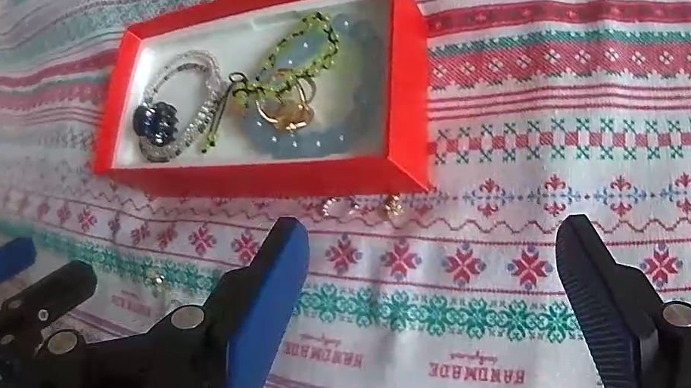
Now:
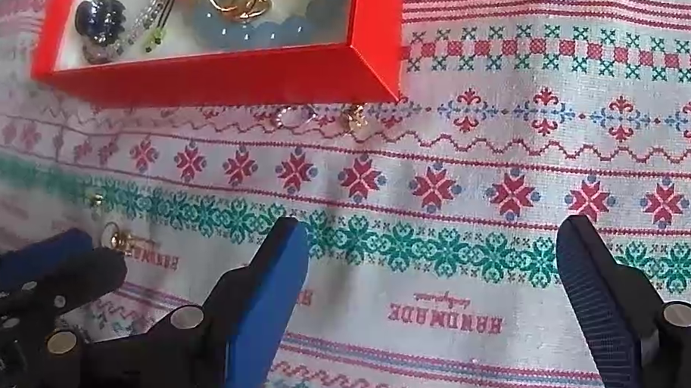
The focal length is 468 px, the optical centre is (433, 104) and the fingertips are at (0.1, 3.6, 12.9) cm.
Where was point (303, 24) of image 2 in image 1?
[344, 133]
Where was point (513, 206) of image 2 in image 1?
[530, 277]
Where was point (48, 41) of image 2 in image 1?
[106, 140]
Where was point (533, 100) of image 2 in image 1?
[544, 186]
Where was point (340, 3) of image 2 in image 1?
[374, 114]
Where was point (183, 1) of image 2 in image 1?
[234, 111]
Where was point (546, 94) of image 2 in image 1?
[554, 180]
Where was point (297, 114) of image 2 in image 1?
[341, 205]
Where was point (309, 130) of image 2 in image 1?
[352, 219]
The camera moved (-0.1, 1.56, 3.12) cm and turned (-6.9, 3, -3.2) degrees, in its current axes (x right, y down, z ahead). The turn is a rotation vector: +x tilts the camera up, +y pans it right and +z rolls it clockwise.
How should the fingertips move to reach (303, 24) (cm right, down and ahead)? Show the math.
In image 1: (344, 133)
Lens distortion: too large to triangulate
Depth ≈ 16.3 cm
Right of the camera ≈ -4.7 cm
Down from the camera ≈ -2.9 cm
Offset = (right, down, depth) - fingertips = (-4.7, -2.9, 16.3) - (0.1, 3.6, 12.9) = (-4.8, -6.5, 3.4) cm
Would closing now pinch that exact spot? no
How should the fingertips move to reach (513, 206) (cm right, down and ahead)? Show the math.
In image 1: (530, 277)
Lens distortion: too large to triangulate
Depth ≈ 16.4 cm
Right of the camera ≈ 2.9 cm
Down from the camera ≈ 3.7 cm
Offset = (right, down, depth) - fingertips = (2.9, 3.7, 16.4) - (0.1, 3.6, 12.9) = (2.8, 0.1, 3.5) cm
Would closing now pinch that exact spot? no
